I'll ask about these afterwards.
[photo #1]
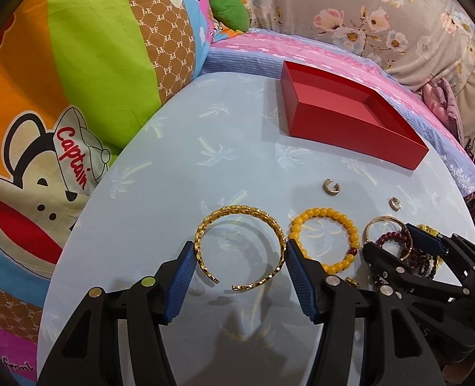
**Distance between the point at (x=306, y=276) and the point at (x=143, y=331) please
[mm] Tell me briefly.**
Close to 70 millimetres.

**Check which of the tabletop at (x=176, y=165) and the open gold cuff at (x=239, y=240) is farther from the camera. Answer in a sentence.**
The tabletop is the more distant one.

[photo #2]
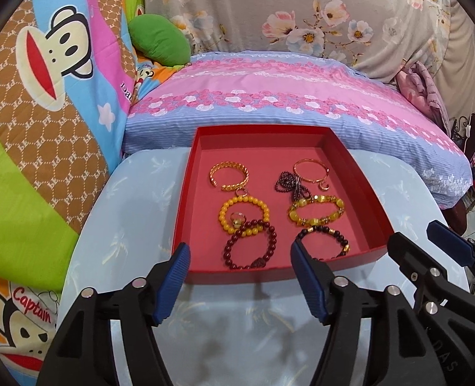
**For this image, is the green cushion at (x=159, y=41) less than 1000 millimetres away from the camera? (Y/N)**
Y

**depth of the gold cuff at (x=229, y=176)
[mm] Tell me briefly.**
294 millimetres, roughly.

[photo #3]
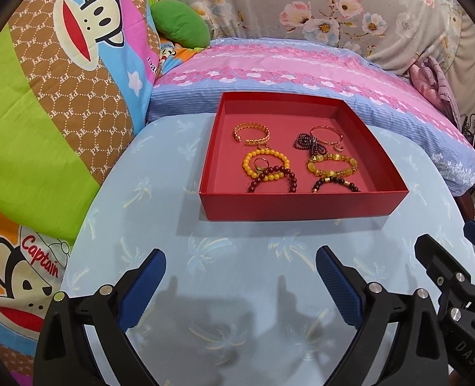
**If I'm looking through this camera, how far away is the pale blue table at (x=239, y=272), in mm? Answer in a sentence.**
Its depth is about 174 millimetres.

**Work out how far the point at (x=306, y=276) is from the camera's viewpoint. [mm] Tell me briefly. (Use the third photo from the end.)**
About 78 millimetres from the camera.

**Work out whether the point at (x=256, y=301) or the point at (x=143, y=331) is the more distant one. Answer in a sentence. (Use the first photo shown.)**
The point at (x=256, y=301) is more distant.

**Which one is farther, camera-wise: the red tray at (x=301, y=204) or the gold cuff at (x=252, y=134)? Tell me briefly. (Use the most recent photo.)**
Probably the gold cuff.

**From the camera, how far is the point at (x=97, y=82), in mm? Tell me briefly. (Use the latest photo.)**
Depth: 219 millimetres.

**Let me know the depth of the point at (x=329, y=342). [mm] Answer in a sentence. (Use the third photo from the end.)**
The camera is 41 millimetres from the point at (x=329, y=342).

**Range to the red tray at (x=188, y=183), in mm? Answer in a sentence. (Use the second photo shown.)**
It's about 240 millimetres away.

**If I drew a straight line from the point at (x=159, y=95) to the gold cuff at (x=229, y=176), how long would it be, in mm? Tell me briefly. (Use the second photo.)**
355 millimetres

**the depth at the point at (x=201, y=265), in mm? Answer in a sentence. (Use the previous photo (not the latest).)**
I'd estimate 202 millimetres.

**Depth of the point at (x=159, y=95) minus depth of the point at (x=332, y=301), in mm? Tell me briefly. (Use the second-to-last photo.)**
Around 391 millimetres, I think.

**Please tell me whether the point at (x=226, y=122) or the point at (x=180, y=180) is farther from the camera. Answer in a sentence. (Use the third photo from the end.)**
My answer is the point at (x=226, y=122).

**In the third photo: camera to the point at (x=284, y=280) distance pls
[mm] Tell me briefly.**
Looks like 166 millimetres.

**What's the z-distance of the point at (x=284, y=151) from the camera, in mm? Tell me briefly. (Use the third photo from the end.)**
208 millimetres, roughly.

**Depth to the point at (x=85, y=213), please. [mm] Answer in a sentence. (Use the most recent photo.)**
It's about 227 millimetres away.

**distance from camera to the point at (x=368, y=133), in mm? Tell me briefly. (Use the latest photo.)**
240 millimetres or so.

